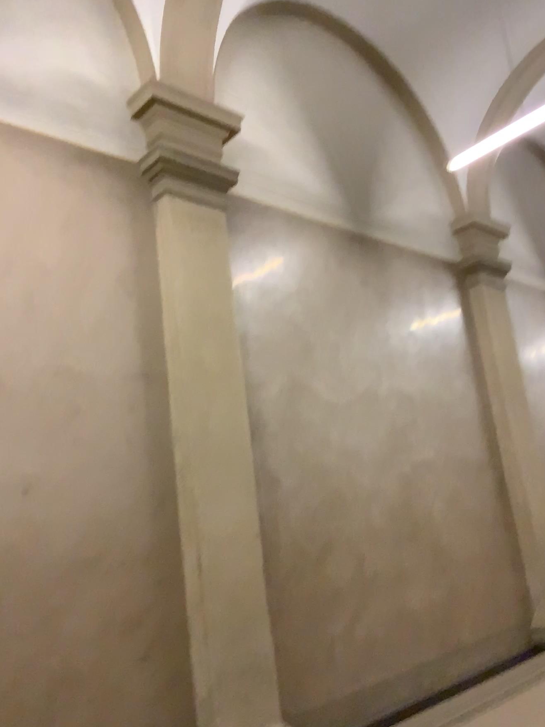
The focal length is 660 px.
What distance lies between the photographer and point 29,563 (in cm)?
365

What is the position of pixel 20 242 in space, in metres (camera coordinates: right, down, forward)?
(-1.55, -0.74, 4.07)

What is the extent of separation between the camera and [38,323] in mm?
4026

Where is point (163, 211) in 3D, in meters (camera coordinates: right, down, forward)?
(-0.79, -1.10, 4.80)

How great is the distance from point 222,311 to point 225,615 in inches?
81.6

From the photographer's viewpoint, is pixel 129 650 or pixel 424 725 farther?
pixel 424 725

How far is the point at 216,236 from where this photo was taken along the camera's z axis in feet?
16.1

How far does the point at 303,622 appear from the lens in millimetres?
4856

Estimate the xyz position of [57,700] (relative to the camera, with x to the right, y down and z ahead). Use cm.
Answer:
(-115, 180, 356)

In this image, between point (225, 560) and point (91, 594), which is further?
point (225, 560)

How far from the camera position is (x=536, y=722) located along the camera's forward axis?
4.23 m

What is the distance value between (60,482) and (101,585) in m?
0.65

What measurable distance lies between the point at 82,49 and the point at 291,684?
4855mm

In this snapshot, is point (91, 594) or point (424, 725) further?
point (424, 725)

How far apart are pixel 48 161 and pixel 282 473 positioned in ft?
8.93

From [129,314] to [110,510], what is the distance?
132 centimetres

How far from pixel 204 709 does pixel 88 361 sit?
7.38 feet

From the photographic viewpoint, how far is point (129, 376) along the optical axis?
4.40m

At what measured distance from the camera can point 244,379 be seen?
15.8 feet

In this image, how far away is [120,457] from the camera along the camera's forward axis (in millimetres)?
4197

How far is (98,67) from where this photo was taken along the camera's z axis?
500 cm
